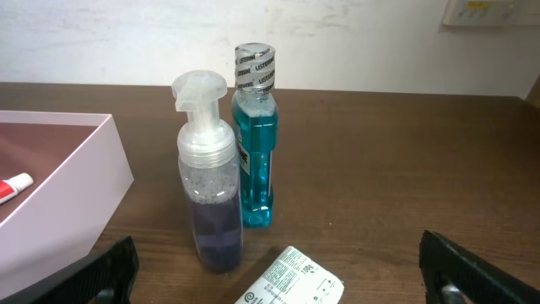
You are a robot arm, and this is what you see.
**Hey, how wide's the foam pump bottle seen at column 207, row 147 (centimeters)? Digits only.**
4.2

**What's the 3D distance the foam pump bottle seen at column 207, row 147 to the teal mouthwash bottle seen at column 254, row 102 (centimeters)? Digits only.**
5.7

